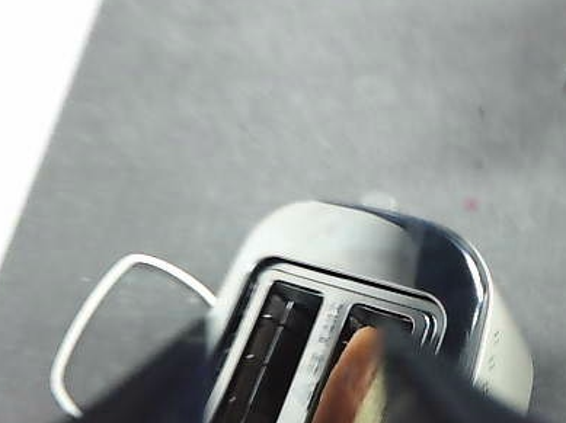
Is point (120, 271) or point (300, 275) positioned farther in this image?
point (120, 271)

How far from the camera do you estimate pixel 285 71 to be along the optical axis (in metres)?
0.71

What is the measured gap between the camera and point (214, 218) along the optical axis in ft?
2.17

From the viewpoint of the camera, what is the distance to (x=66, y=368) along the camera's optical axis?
26.05 inches

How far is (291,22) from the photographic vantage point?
73.9cm

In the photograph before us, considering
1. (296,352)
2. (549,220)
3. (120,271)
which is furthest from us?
(120,271)

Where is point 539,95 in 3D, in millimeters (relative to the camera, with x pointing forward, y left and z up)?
(565, -220, 100)

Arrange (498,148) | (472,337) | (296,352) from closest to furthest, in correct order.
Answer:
(472,337) < (296,352) < (498,148)

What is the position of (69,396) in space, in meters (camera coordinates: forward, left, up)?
(0.643, 0.205, -0.178)

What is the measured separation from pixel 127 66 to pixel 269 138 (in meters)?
0.26

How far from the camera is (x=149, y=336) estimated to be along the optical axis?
2.075 ft

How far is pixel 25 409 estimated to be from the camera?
662 millimetres

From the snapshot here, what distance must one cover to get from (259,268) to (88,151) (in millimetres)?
472

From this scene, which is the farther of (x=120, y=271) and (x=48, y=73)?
(x=48, y=73)

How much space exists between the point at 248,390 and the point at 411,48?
40.4 centimetres

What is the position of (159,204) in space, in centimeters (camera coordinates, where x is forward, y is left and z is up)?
(70.3, 13.1, 0.8)

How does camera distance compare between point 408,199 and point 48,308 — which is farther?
point 48,308

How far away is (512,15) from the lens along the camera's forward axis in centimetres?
61.4

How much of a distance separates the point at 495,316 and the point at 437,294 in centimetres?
3.6

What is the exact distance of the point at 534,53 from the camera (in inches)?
23.05

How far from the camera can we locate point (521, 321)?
1.603ft

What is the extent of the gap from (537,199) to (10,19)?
2.095 feet

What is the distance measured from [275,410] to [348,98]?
355 mm
